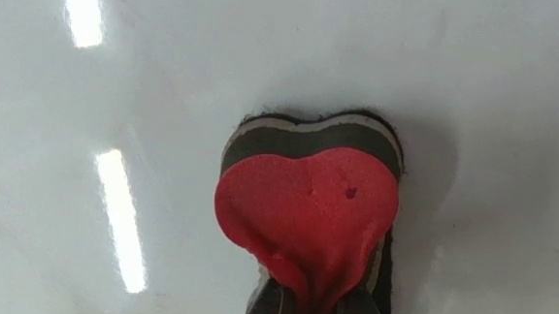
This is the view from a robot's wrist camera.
The z-distance from the camera to the red heart-shaped eraser seen at x=311, y=204 is 12.9 cm.
Judging by eye, the spot at pixel x=260, y=182 is 13.0 cm from the camera.
Judging by eye, the spot at pixel x=134, y=247 is 17.6 cm from the camera.
Looking at the spot at pixel x=176, y=297 and the spot at pixel x=405, y=239, the camera sits closer to the spot at pixel x=405, y=239.
The spot at pixel x=133, y=161 lies at roughly 16.3 cm from the camera.
From the lens, the spot at pixel x=554, y=11 is about 12.2 cm away.
